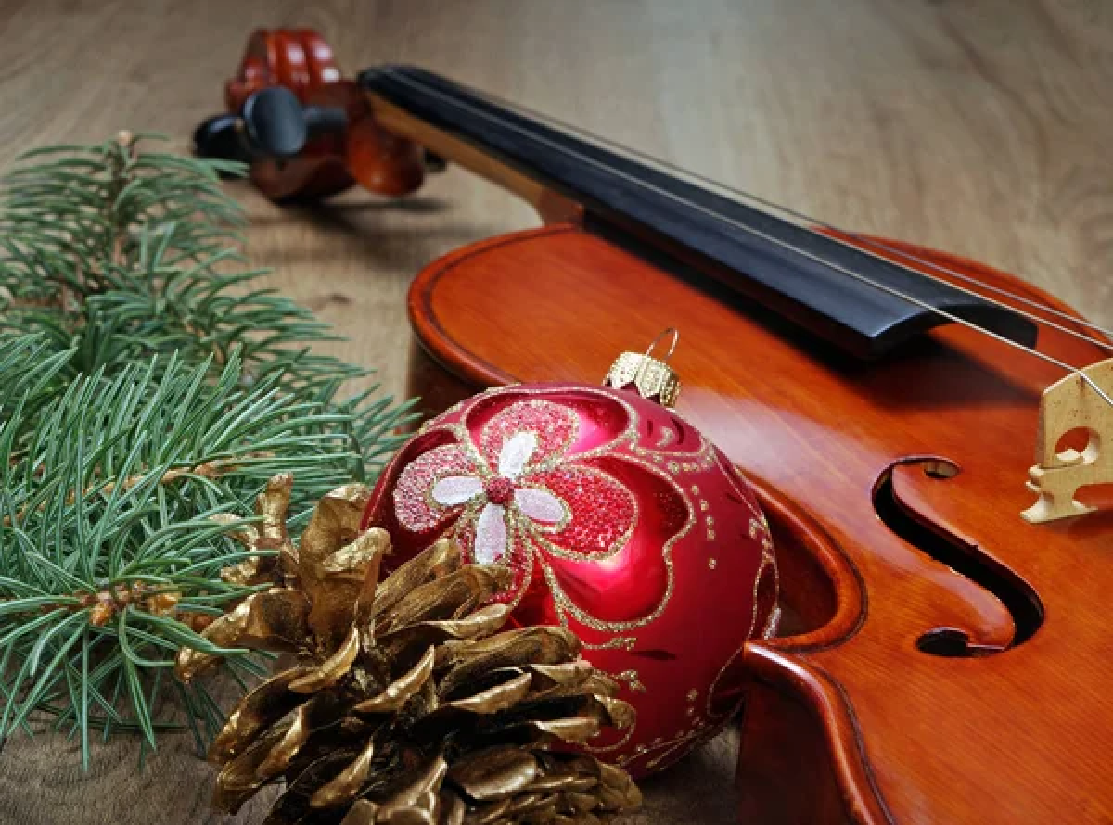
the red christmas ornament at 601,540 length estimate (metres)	0.08
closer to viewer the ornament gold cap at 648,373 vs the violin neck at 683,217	ornament gold cap
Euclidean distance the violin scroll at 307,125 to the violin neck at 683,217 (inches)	9
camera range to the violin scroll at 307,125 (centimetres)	81
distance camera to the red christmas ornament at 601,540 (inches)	18
